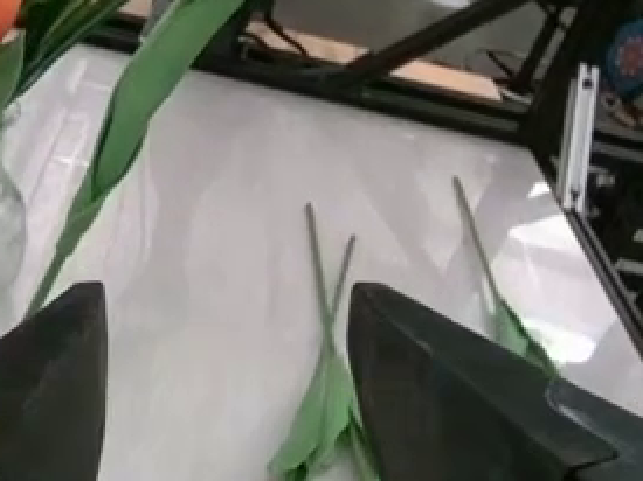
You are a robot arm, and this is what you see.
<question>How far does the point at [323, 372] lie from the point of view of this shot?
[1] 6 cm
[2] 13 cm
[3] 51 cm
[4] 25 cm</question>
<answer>3</answer>
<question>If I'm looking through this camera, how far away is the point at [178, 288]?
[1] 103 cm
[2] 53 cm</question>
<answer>2</answer>
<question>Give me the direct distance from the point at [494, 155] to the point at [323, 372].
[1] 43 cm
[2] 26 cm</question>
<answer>1</answer>
